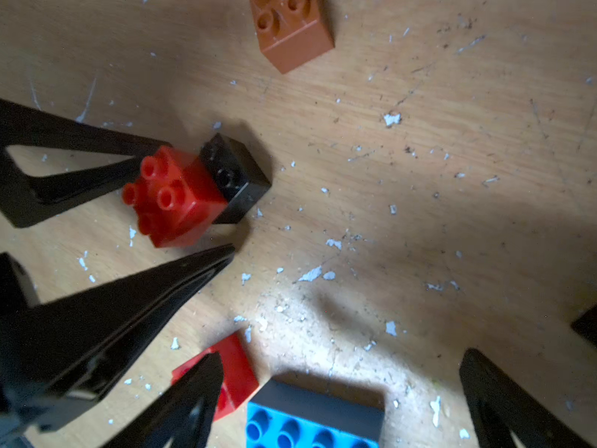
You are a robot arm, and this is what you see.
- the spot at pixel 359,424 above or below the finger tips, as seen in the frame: below
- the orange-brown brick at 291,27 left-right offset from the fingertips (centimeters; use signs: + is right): -2.1
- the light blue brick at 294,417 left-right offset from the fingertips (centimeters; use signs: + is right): -1.9
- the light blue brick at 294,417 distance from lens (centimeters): 11.2
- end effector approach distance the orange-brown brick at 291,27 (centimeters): 7.5
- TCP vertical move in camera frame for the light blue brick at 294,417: down
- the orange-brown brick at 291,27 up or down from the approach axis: up
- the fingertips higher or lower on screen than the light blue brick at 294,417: higher
